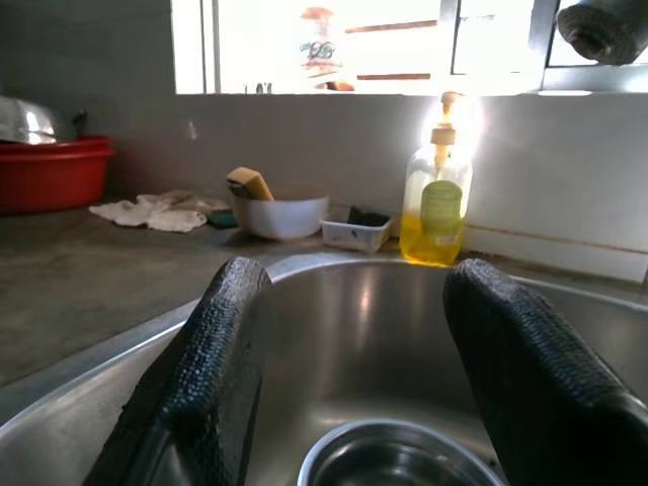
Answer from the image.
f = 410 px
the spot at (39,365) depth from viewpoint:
26 centimeters
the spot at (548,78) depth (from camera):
48 centimeters
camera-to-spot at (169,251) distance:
49 centimeters
